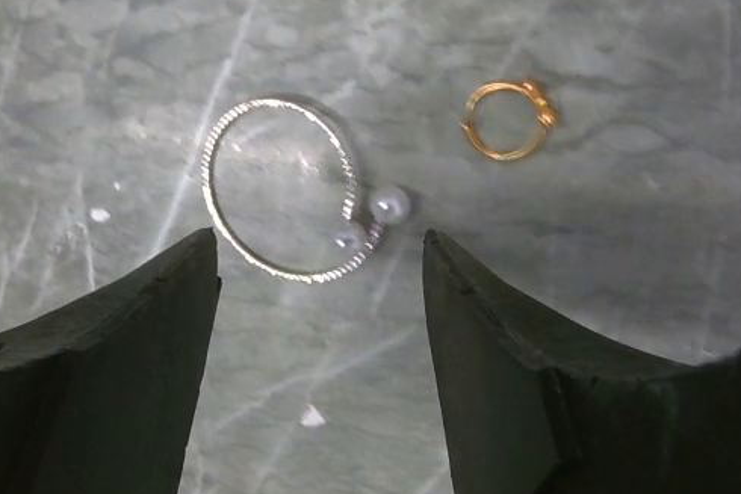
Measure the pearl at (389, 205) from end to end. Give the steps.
Real size ≈ 1.2 cm
Endpoints: (369, 205), (410, 205)
Size in the image = 410 − 369 = 41 px
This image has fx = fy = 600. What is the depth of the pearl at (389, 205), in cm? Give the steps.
Depth = focal length × real size / size in the image = 600 × 1.2 / 41 = 17.6 cm
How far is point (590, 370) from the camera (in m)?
0.064
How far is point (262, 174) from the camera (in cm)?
19.4
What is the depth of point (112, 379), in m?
0.082
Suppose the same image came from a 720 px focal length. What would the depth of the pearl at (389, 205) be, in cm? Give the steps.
Depth = focal length × real size / size in the image = 720 × 1.2 / 41 = 21.1 cm
